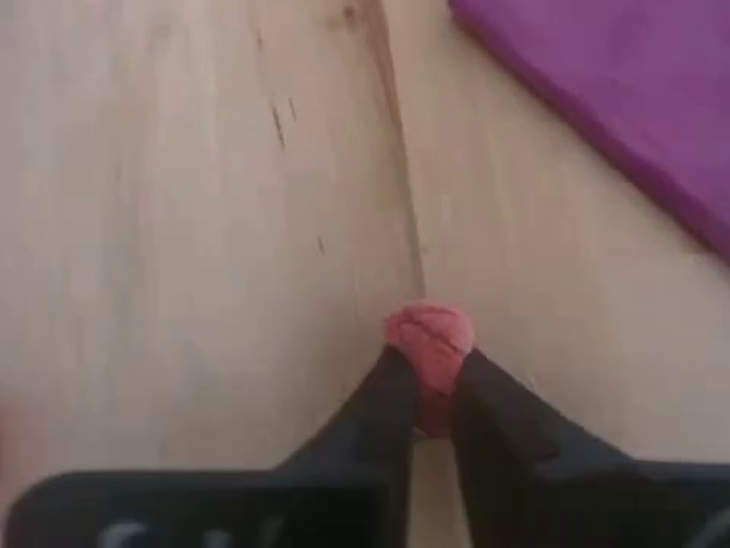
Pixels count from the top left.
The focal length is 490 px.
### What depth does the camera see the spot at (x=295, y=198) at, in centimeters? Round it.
It's roughly 12 cm from the lens.

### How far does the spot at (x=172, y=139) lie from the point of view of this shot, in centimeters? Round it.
Roughly 13 cm.

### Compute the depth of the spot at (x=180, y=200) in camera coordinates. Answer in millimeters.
The camera is 123 mm from the spot at (x=180, y=200).

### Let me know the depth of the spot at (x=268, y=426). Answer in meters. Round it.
Looks like 0.11 m.

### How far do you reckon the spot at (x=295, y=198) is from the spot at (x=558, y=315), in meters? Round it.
~0.07 m

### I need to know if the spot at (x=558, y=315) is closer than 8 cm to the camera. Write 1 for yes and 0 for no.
0

